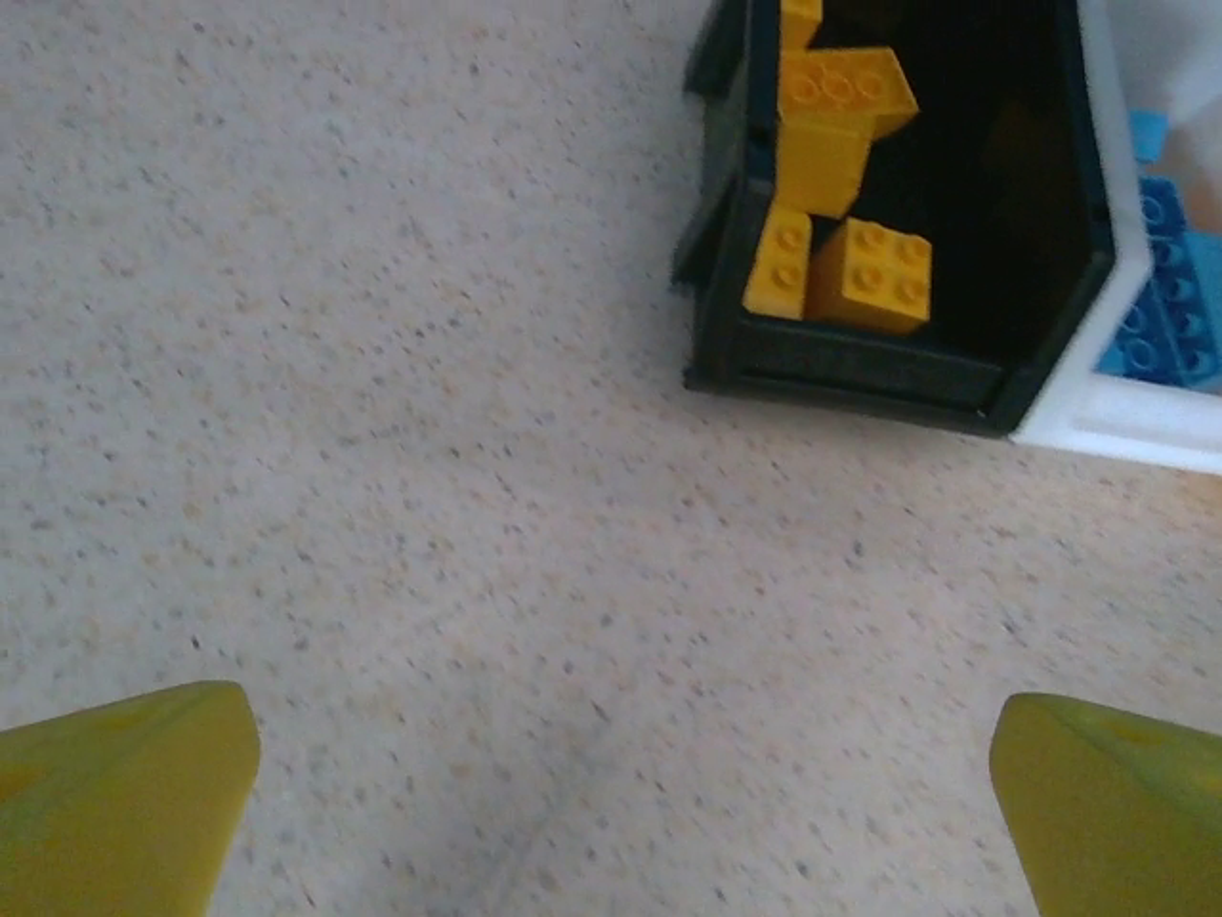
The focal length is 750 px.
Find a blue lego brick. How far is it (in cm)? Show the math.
Pixel: (1148, 125)
Endpoints: (1149, 111), (1149, 163)
Apparent size = 163 - 111 = 52 px
True size ≈ 2.1 cm
Distance = focal length * true size / apparent size = 750 * 2.1 / 52 = 30.3 cm
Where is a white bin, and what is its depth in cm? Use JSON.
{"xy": [1152, 52], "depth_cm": 30.5}
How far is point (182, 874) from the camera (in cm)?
8.0
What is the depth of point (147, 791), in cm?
7.5
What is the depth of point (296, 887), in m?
0.20
